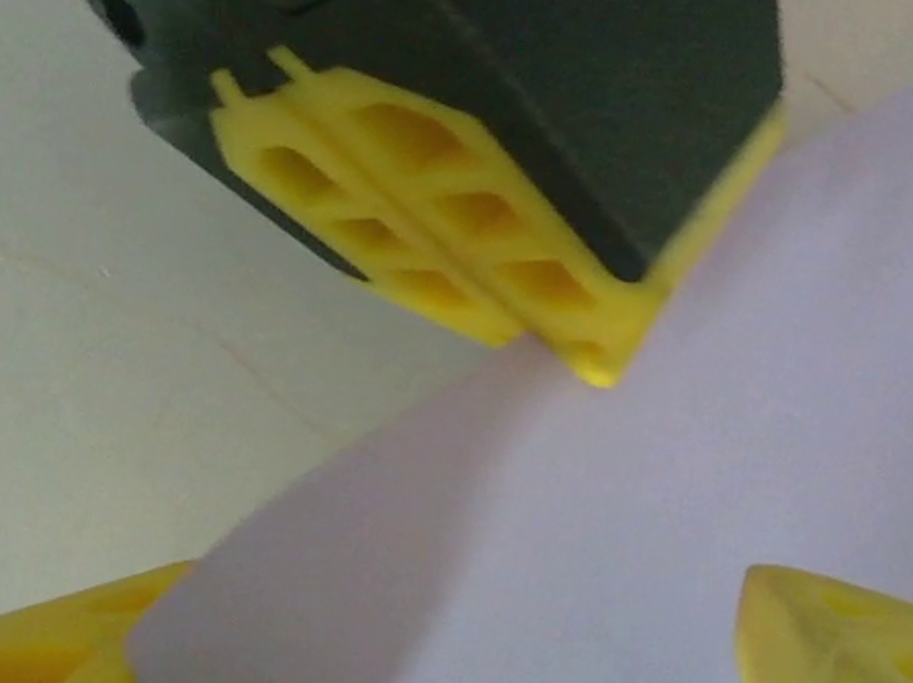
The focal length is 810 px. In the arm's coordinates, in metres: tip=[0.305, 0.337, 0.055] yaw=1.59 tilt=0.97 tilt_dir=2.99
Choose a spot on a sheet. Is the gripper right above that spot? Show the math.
Sheet: pixel (750, 438)
Spot straight below the gripper: (428, 638)
Gap right in the picture: about 0.062 m
Gap up in the picture: about 0.039 m
Picture right, in the arm's axes = (cos(yaw), sin(yaw)) = (cos(1.59), sin(1.59)) = (-0.019, 1.000)
Picture up, in the arm's axes = (-sin(yaw), cos(yaw)) = (-1.000, -0.019)
Move = gap right * picture right + gap up * picture up = 0.062 * (-0.019, 1.000) + 0.039 * (-1.000, -0.019) = (-0.040, 0.061) m
Goal = tip + move = (0.305, 0.337) + (-0.040, 0.061) = (0.265, 0.398) m
Length of the move = sqrt((-0.040)^2 + 0.061^2) = 0.073 m
Lined up (within 0.02 m)? 0.073 >= 0.02, so no
